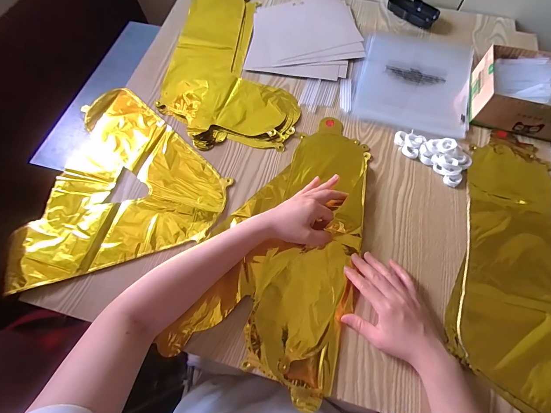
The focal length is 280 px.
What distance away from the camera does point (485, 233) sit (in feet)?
1.35

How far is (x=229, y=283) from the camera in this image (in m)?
0.41

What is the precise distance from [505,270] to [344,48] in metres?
0.51

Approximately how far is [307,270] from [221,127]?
0.991 feet

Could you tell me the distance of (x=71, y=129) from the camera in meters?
0.56

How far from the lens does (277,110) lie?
528mm

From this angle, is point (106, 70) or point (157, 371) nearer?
point (106, 70)

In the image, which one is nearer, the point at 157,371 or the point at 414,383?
the point at 414,383

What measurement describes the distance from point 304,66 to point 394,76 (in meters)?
0.18

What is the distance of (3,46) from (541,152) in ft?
3.90

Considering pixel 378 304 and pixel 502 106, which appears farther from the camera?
pixel 502 106

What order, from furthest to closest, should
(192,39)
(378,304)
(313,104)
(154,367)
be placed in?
(154,367)
(192,39)
(313,104)
(378,304)

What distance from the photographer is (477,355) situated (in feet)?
1.18

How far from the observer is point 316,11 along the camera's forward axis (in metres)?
0.63

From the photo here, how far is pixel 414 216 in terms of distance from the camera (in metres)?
0.44

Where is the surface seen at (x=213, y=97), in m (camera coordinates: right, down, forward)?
(-0.118, -0.211, 0.543)

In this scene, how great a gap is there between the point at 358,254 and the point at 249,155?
252 millimetres

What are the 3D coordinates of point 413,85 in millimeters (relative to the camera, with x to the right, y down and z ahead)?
(273, -238, 534)

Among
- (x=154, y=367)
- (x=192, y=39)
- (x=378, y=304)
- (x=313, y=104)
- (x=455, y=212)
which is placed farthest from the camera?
(x=154, y=367)

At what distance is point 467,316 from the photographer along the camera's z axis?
37.6cm

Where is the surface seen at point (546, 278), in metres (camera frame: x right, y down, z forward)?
(0.388, 0.102, 0.382)

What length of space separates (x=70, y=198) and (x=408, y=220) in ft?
1.85

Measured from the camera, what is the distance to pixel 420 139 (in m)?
0.47
